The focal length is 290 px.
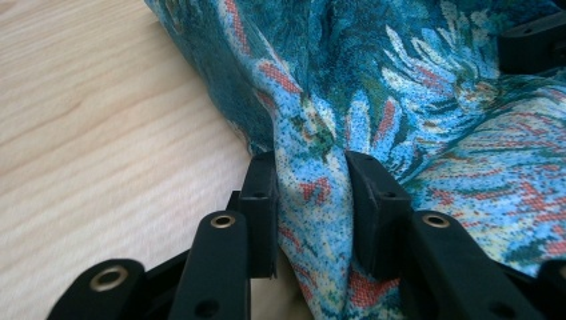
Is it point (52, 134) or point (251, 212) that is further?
point (52, 134)

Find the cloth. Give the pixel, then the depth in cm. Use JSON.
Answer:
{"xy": [401, 100], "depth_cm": 11.5}

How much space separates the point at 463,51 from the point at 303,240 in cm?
13.7

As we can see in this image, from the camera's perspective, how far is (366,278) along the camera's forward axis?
0.076 m

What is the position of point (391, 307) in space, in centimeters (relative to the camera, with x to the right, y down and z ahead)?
(2.7, 3.7, 7.3)

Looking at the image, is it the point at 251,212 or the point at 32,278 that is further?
the point at 32,278

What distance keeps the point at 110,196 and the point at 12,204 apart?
0.035 metres

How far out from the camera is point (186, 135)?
0.411 ft

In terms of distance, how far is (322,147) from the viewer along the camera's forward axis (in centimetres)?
8.0

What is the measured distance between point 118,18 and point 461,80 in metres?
0.186

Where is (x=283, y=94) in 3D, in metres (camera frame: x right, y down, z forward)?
(0.000, -0.019, 0.081)

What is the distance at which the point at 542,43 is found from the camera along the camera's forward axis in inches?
4.74

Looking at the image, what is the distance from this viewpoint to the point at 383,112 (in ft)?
0.365

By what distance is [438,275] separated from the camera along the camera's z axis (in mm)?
54

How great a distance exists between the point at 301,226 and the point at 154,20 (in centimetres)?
15.0

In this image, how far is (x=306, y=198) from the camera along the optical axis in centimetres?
7.6

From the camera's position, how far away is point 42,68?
0.142m

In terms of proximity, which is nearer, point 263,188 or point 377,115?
point 263,188
